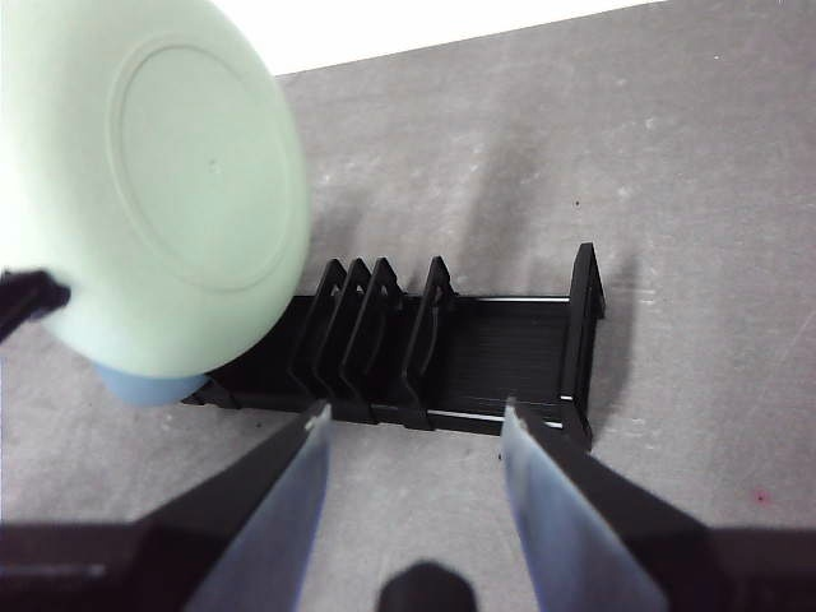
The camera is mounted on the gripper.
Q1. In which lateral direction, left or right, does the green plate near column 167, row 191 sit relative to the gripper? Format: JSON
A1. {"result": "left"}

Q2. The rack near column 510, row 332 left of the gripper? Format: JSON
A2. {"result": false}

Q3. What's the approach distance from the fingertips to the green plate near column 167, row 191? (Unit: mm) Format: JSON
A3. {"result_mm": 192}

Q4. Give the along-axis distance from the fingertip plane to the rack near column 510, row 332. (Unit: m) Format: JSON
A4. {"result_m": 0.315}

